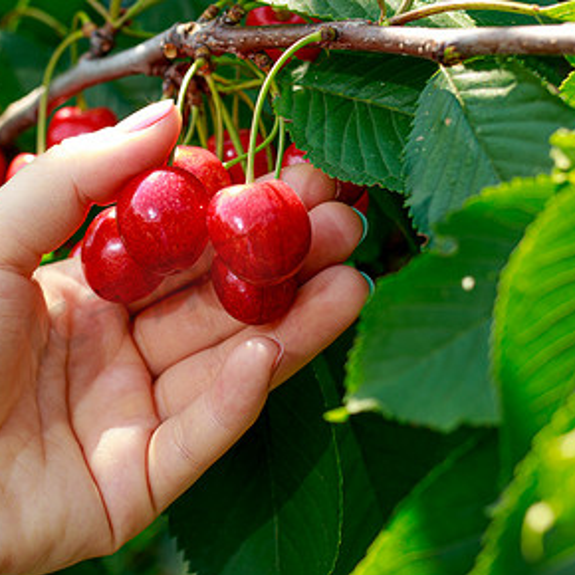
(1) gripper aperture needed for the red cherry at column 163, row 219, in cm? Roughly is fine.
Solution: 2
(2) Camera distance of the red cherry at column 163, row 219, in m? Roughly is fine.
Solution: 0.26
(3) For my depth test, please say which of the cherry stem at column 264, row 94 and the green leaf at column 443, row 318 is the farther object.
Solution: cherry stem
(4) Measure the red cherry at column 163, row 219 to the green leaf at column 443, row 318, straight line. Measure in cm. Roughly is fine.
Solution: 7
